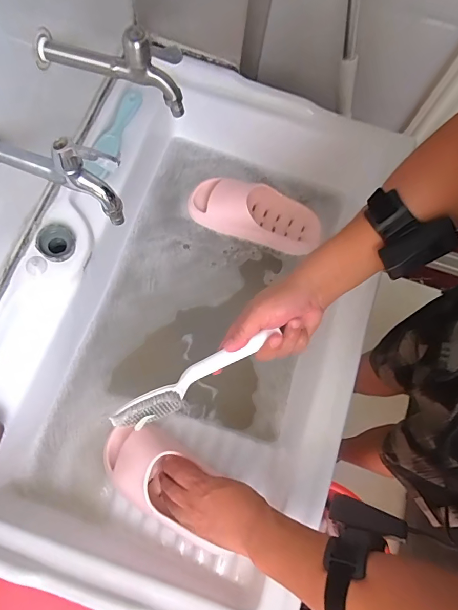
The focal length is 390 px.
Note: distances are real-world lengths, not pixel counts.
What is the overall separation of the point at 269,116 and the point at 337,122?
0.401 ft

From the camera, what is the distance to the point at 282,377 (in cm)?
61.2

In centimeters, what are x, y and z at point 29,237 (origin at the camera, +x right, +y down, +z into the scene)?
(-28.6, -9.4, 54.3)

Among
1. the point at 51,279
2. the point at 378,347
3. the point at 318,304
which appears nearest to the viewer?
the point at 318,304

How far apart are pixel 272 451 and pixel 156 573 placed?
0.22 metres

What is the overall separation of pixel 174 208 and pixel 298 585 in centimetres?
62.5

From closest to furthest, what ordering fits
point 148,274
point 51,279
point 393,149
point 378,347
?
point 51,279 < point 148,274 < point 393,149 < point 378,347

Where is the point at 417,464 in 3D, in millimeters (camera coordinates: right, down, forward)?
(357, 312, 753)

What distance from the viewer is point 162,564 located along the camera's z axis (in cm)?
48.0

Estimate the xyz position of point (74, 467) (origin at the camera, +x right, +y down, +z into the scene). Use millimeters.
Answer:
(-237, 249, 549)

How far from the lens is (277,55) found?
829 mm

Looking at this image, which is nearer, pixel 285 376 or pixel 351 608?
pixel 351 608

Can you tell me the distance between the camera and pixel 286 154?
2.584 ft

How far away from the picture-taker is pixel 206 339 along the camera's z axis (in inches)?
25.42

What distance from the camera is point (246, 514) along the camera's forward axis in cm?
40.0

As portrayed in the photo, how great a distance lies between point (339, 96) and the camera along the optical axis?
0.90 meters

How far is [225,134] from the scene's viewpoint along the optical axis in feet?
2.54

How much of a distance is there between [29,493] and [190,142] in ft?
2.25

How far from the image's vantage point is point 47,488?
53.1cm

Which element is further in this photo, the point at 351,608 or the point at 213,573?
the point at 213,573

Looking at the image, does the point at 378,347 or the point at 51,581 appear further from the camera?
the point at 378,347

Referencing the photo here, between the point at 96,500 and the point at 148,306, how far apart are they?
1.045 ft

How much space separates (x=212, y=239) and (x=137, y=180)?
0.626 feet
